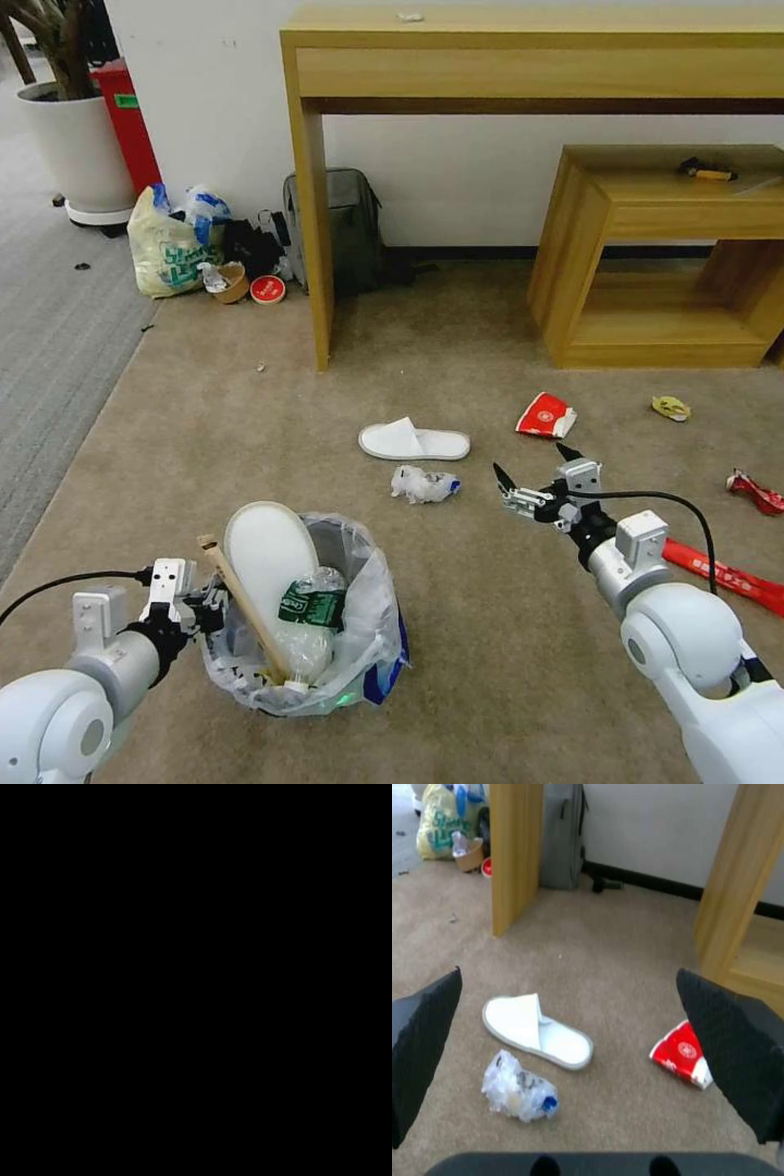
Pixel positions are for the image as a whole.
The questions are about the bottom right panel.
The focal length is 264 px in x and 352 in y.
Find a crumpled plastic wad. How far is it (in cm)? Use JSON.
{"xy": [518, 1092], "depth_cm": 45.8}
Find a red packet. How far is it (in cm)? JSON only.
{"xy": [683, 1052], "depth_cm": 57.8}
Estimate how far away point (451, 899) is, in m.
1.047
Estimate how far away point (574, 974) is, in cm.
79.0
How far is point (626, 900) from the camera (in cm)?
118.5
